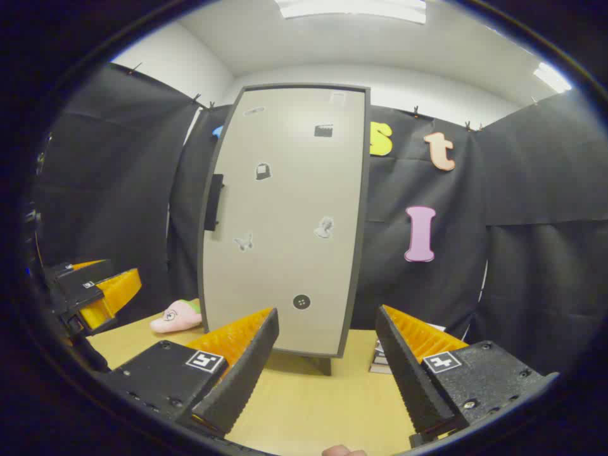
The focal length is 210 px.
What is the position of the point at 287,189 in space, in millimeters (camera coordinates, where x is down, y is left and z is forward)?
(-98, 37, 443)

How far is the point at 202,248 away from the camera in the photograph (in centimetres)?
46.2

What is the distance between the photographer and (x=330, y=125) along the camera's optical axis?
44.6 centimetres

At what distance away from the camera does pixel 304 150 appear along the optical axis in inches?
17.54

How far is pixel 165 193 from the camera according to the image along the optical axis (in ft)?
3.275

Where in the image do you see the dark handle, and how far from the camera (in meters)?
(213, 203), 0.431 meters

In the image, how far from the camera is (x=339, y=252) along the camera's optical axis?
0.431m

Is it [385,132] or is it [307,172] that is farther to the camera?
[385,132]

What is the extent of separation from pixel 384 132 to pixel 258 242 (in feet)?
3.661

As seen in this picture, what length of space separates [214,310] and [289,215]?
34.1cm

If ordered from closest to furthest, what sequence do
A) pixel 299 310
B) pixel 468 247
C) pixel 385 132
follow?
pixel 299 310, pixel 468 247, pixel 385 132

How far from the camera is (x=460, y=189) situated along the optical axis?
93.0 centimetres

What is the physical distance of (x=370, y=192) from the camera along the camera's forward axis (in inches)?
41.17

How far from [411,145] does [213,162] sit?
1.131m

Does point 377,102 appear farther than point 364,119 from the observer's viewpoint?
Yes

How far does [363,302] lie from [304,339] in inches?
25.96

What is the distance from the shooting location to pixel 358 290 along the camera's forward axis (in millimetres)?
995

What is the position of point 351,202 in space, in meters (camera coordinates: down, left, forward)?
(-0.063, -0.104, 0.434)
